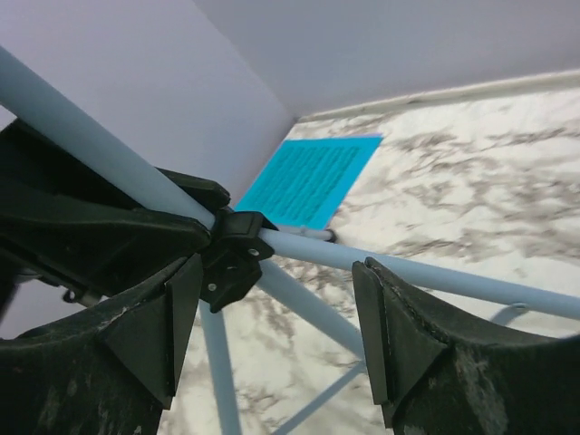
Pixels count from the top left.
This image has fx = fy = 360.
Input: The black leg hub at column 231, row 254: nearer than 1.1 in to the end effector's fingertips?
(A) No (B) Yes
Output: (A) No
